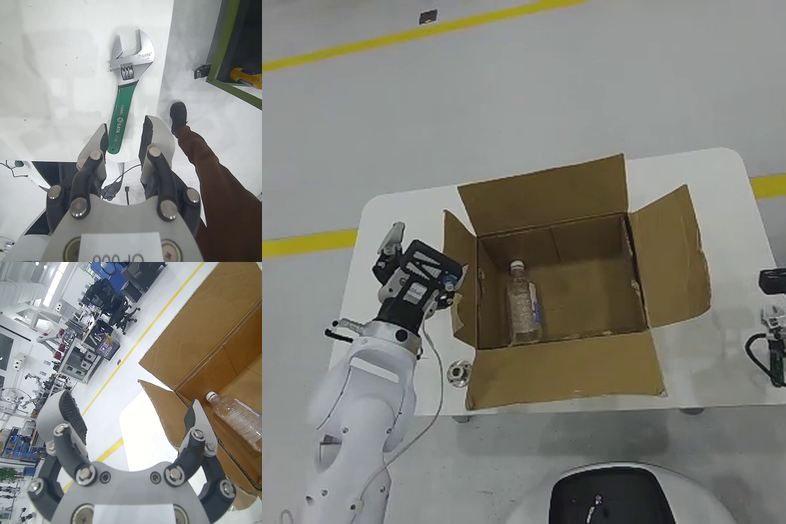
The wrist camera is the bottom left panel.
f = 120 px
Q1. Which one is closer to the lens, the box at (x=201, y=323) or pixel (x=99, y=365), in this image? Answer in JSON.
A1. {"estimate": "box at (x=201, y=323)"}

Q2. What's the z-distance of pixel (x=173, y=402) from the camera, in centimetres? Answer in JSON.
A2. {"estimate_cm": 25.9}

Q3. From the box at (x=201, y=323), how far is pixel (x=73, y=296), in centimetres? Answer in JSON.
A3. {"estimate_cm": 685.7}

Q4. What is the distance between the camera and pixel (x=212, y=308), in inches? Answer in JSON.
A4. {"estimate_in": 9.2}

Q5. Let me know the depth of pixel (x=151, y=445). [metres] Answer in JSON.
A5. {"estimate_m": 0.490}

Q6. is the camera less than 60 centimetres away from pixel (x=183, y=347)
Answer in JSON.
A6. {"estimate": true}

